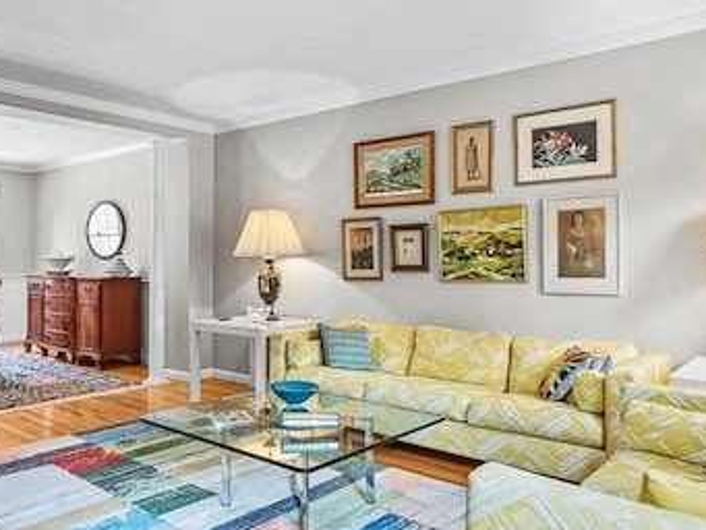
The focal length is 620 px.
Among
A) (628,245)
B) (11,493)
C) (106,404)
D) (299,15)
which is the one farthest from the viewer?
(106,404)

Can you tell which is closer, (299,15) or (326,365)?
(299,15)

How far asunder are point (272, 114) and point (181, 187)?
3.71 feet

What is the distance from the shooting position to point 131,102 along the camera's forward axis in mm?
4854

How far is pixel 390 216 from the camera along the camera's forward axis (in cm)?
481

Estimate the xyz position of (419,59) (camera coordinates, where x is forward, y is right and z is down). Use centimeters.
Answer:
(420, 40, -133)

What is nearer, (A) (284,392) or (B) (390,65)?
(A) (284,392)

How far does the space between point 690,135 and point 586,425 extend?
1.71 metres

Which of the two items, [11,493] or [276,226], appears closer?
[11,493]

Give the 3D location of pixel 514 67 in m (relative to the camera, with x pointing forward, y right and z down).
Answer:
(4.26, 1.00, -1.27)

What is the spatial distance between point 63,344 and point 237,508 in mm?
4650

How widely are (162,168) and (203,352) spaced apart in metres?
1.79

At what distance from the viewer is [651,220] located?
12.7 ft

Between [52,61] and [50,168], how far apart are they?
4635 mm

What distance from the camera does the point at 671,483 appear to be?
152 centimetres

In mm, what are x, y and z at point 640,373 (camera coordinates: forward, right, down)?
(3226, 1335, 521)

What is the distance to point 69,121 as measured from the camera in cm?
465

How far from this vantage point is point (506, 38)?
12.9ft

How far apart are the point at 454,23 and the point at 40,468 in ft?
11.0

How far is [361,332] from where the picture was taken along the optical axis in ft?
14.3

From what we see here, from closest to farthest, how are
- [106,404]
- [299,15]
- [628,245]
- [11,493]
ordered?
[11,493] < [299,15] < [628,245] < [106,404]

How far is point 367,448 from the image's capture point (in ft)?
8.65

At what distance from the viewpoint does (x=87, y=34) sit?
11.1ft
